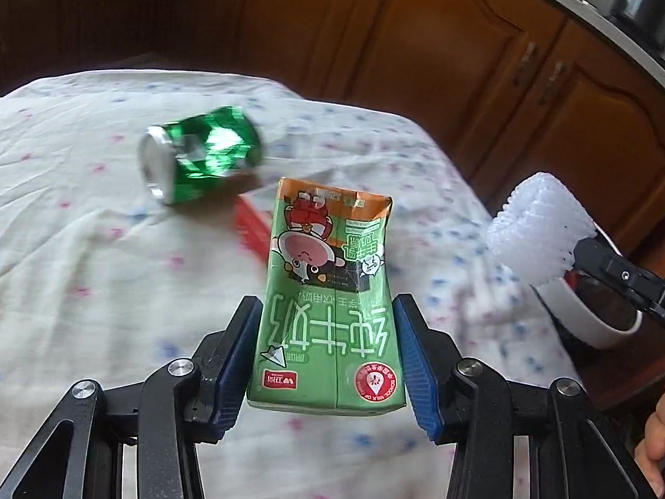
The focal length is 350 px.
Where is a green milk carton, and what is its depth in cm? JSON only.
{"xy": [327, 306], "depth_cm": 10.8}
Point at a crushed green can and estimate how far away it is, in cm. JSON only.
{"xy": [199, 153], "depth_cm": 21.4}
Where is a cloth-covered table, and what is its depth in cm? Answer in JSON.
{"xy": [34, 295], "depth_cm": 13.4}
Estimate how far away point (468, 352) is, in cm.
19.5
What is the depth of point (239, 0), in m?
0.861
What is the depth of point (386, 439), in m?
0.146
